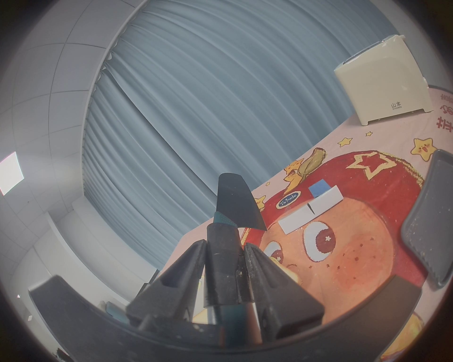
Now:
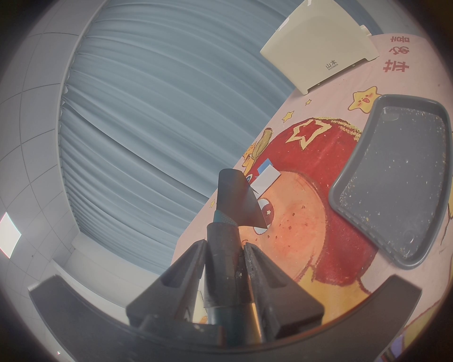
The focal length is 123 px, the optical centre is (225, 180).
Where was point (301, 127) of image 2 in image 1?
[364, 157]
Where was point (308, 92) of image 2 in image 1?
[368, 124]
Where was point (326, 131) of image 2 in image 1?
[391, 168]
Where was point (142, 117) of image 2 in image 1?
[180, 103]
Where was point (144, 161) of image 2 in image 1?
[168, 146]
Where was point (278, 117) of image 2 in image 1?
[333, 139]
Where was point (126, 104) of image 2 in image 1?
[167, 85]
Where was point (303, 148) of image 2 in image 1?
[368, 178]
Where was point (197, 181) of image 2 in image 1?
[216, 181]
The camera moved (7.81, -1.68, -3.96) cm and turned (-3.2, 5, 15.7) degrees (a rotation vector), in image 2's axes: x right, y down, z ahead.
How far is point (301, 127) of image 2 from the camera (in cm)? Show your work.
Match in image 1: (364, 157)
Lens distortion: too large to triangulate
Estimated depth ≈ 20.9 cm
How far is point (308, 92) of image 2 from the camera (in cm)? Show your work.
Match in image 1: (368, 124)
Lens distortion: too large to triangulate
Estimated depth ≈ 23.4 cm
